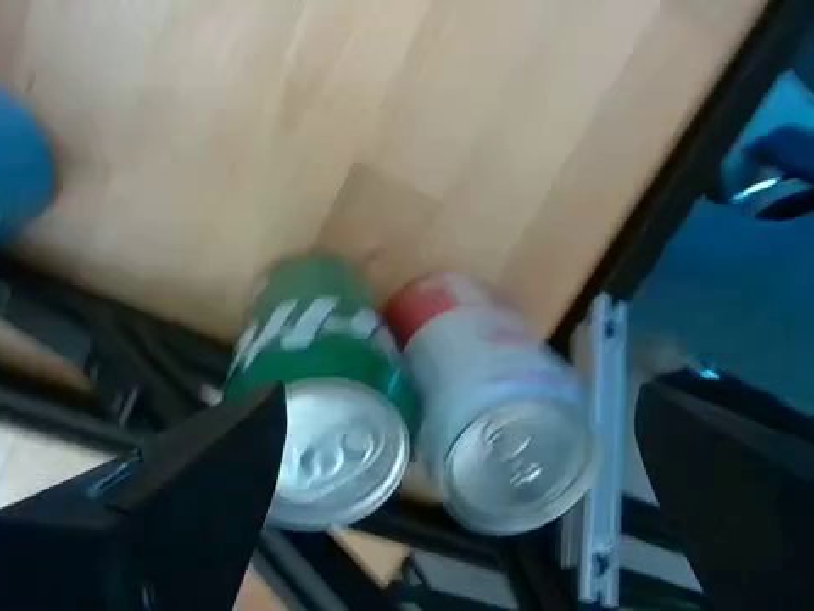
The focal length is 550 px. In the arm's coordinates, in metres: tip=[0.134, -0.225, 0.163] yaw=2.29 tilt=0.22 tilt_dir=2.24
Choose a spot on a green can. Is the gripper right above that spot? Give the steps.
Green can: at (314, 345)
Going straight down, the gripper lands at: (339, 229)
Offset right in the image ≈ -0.021 m
Offset up in the image ≈ -0.016 m
Image right, in the arm's axes = (cos(yaw), sin(yaw)) = (cos(2.29), sin(2.29)) = (-0.659, 0.752)
Image up, in the arm's axes = (-sin(yaw), cos(yaw)) = (-0.752, -0.659)
Move = offset right × image right + offset up × image up = -0.021 × (-0.659, 0.752) + (-0.016) × (-0.752, -0.659) = (0.026, -0.005) m
New position = tip + move = (0.134, -0.225) + (0.026, -0.005) = (0.160, -0.230) m
Distance to move = √(0.026² + (-0.005)²) = 0.026 m
Lined up (within 0.02 m)? 0.026 ≥ 0.02, so no
